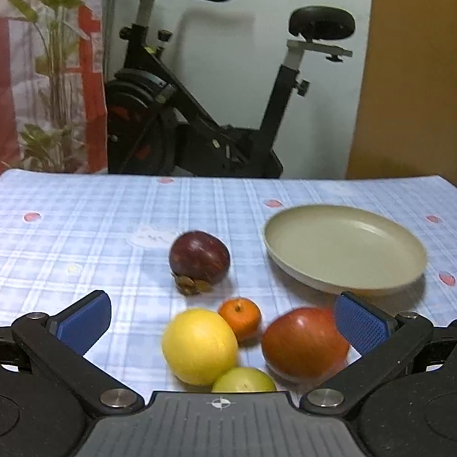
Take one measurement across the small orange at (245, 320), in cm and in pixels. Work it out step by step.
Real span: about 3.7 cm
Endpoints: (230, 298), (255, 334)
Apparent span = sqrt((255 - 230)^2 + (334 - 298)^2) = 44 px
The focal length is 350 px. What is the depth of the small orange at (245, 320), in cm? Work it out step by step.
Distance = focal length * real span / apparent span = 350 * 3.7 / 44 = 29.4 cm
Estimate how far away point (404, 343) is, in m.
0.08
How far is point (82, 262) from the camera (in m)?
0.37
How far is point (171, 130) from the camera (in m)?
1.26
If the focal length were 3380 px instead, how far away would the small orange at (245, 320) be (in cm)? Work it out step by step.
Distance = focal length * real span / apparent span = 3380 * 3.7 / 44 = 284.2 cm
